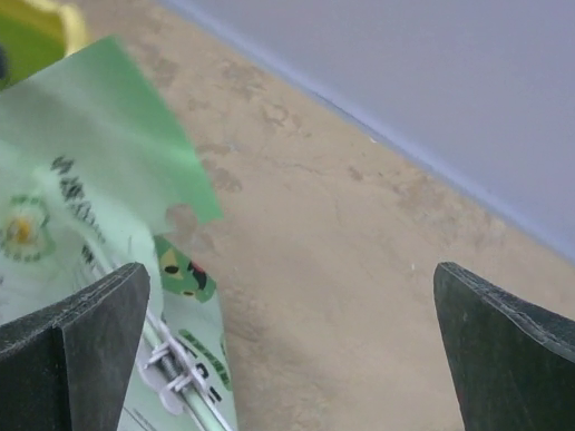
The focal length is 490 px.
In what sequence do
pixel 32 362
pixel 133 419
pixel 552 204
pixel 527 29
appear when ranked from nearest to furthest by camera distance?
pixel 32 362, pixel 133 419, pixel 527 29, pixel 552 204

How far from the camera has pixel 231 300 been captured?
0.485m

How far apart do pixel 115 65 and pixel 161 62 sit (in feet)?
1.233

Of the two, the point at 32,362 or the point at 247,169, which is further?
the point at 247,169

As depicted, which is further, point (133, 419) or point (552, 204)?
point (552, 204)

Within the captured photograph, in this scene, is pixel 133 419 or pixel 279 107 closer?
pixel 133 419

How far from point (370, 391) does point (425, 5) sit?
0.417 m

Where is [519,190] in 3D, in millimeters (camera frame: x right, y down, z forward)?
(307, -32, 632)

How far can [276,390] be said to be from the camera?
0.451 metres

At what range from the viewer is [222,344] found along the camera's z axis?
0.352 metres

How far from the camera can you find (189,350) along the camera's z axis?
0.323 m

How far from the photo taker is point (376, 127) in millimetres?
674

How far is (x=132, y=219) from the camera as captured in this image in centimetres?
31.4

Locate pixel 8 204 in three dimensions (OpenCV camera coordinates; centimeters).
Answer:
(-17.3, -0.7, 30.1)

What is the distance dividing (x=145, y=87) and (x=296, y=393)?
0.311 m

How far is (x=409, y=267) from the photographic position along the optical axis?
0.560 meters

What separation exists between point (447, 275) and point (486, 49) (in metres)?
0.477

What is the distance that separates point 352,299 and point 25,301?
1.044 ft

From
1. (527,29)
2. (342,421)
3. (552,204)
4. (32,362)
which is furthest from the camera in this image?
(552,204)

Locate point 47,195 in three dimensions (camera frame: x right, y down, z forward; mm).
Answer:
(-149, -12, 302)

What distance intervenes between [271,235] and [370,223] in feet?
0.410

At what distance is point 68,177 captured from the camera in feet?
1.017

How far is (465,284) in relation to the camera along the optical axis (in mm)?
123
